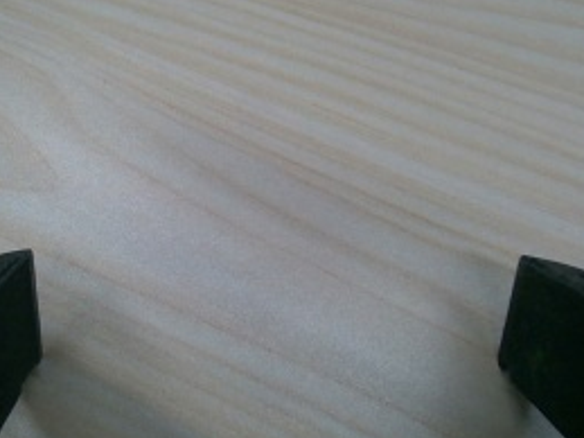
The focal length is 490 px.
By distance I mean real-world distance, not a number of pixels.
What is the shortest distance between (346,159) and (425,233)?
0.084 feet

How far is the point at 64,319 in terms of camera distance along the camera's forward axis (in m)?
0.095

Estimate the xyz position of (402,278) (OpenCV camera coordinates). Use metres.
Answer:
(0.023, 0.013, 0.110)

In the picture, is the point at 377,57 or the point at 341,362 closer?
the point at 341,362

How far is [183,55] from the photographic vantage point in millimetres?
135

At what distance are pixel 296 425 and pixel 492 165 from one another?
79 mm

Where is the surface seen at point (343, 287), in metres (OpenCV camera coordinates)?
(0.011, 0.015, 0.107)

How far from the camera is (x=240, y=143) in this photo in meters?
0.122

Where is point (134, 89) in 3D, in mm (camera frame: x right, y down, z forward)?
(-42, -35, 127)

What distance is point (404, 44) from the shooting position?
14.6 cm

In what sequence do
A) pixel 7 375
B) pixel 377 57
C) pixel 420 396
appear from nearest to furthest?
pixel 7 375, pixel 420 396, pixel 377 57

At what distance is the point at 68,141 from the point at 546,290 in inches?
4.13

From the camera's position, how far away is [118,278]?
10.1 centimetres

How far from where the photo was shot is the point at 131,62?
0.430 feet

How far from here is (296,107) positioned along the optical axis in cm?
13.0

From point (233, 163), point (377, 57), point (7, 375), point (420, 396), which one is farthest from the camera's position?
point (377, 57)

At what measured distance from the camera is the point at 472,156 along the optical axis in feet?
0.422

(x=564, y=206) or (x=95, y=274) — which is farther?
(x=564, y=206)

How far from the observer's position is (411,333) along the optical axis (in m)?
0.104

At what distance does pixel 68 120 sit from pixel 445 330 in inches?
3.98

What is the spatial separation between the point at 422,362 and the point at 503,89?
0.265 ft

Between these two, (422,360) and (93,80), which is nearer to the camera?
(422,360)

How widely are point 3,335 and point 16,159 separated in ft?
0.204
